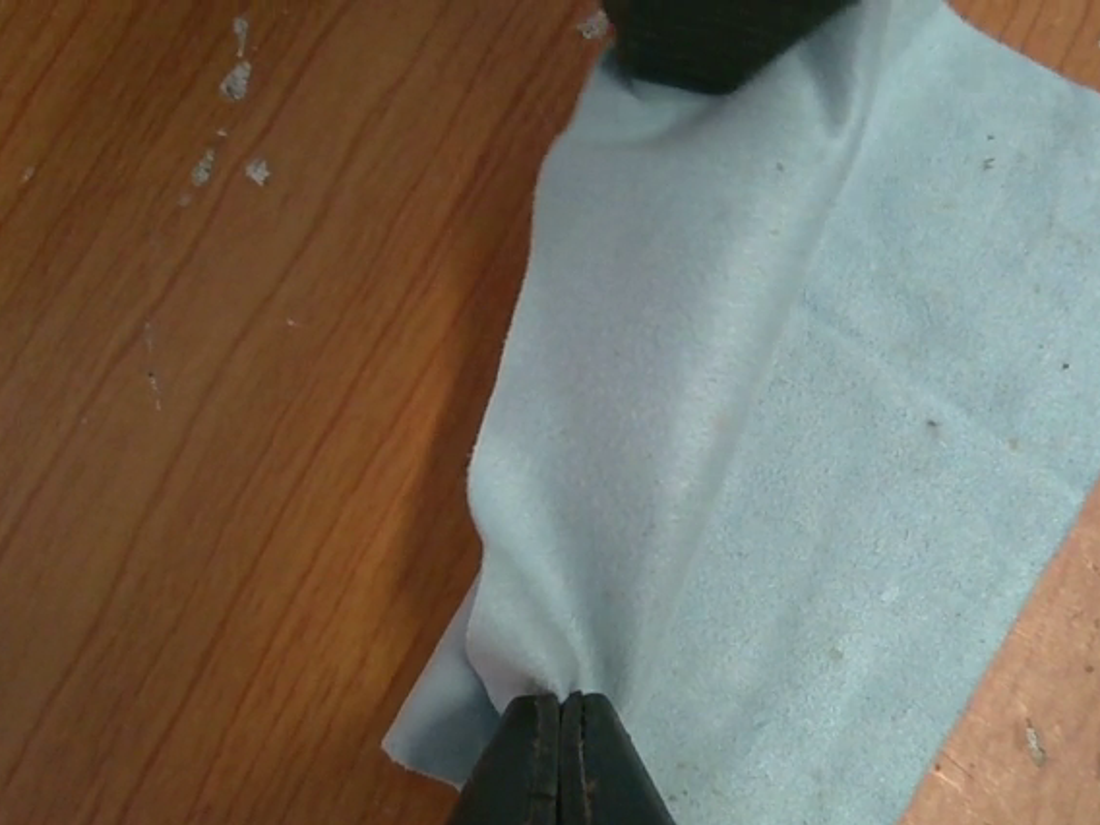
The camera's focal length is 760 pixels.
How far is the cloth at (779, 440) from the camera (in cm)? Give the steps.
Physical size ≈ 8.4 cm
Opposite edges: (519, 300), (1037, 580)
Size in pixels = √((1037 - 519)² + (580 - 300)²) = 589 px
Distance from the camera = focal length × physical size / size in pixels = 760 × 8.4 / 589 = 10.8 cm
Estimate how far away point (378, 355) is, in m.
0.12
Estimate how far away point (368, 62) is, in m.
0.12
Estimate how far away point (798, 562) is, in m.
0.11
